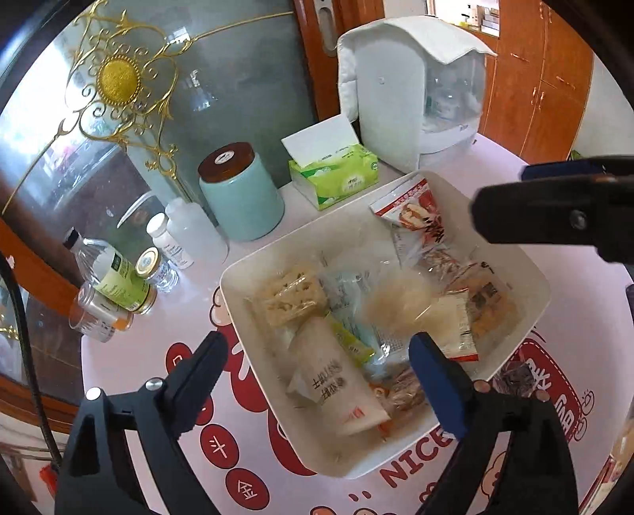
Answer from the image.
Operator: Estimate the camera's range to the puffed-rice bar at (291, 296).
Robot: 27.3 centimeters
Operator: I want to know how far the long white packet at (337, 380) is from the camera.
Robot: 20.6 centimeters
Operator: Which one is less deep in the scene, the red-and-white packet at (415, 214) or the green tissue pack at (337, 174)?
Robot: The red-and-white packet
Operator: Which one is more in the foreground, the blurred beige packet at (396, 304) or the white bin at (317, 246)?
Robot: The blurred beige packet
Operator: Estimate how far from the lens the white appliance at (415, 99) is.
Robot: 26.5 centimeters
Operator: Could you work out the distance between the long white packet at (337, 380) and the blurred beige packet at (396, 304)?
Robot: 10.2 centimeters
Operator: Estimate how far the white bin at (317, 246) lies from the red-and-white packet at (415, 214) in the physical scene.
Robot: 13.3 centimeters
